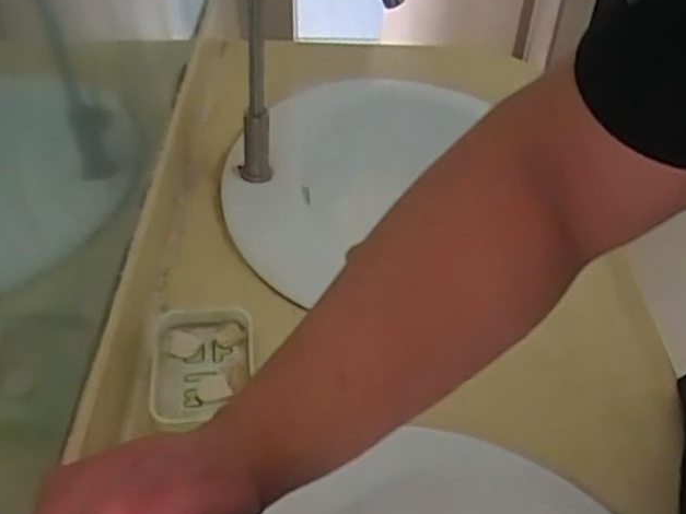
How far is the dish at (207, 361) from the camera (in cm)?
69.2
